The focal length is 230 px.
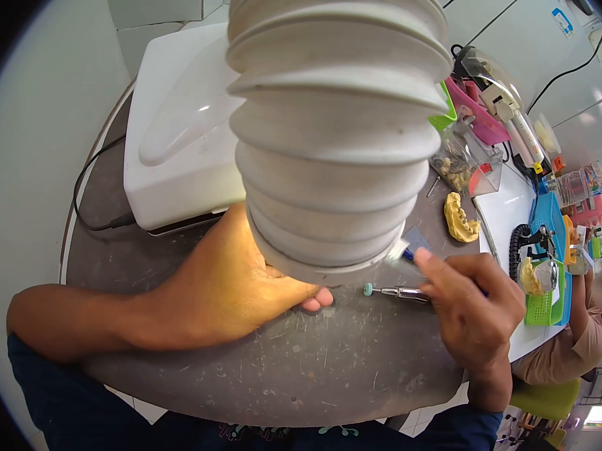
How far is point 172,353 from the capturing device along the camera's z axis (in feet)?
0.499

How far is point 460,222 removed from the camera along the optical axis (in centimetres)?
22.2

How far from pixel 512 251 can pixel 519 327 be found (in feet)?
0.508

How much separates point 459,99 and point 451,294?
32.4 cm

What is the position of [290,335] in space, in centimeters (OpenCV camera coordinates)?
(-1.0, 9.2, 17.9)

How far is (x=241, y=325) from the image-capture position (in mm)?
111

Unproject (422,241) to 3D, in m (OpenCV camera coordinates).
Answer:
(0.132, 0.017, 0.226)

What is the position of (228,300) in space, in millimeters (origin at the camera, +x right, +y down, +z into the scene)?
(-38, 38, 110)

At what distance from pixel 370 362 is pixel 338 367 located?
0.107 feet

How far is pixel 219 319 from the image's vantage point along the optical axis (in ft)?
0.350

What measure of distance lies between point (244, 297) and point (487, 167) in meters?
0.319

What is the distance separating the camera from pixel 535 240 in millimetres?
244

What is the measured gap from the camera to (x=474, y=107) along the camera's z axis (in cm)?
26.5

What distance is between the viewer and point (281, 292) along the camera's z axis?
124 millimetres

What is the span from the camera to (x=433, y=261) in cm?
13.9

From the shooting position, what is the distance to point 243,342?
0.169 meters
